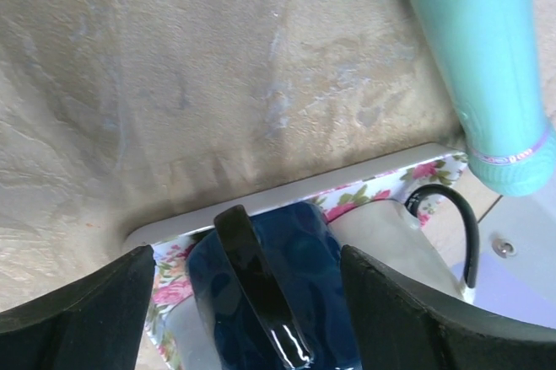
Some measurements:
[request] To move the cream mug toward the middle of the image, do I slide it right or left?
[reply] Left.
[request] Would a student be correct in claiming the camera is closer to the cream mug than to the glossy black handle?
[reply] No.
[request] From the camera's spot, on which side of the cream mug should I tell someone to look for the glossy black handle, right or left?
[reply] Left.
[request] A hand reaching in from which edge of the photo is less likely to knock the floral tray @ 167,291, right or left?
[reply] Right.
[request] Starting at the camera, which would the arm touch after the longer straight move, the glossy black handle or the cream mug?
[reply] The cream mug.
